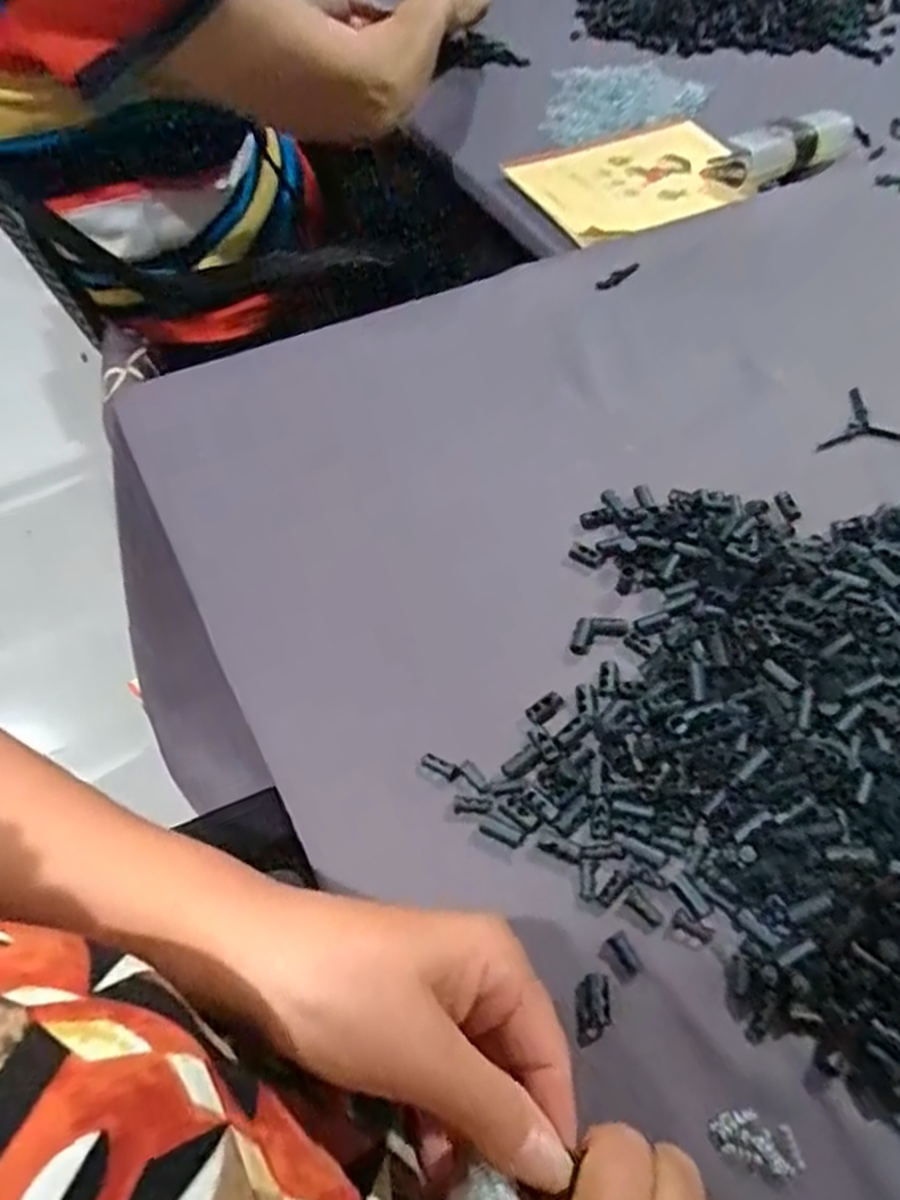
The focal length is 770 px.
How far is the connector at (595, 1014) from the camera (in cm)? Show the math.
Opposite edges: (591, 972), (594, 1043)
Actual size ≈ 2.8 cm
Apparent size = √((594 − 591)² + (1043 − 972)²) = 71 px
Depth = focal length × actual size / apparent size = 770 × 2.8 / 71 = 30.4 cm
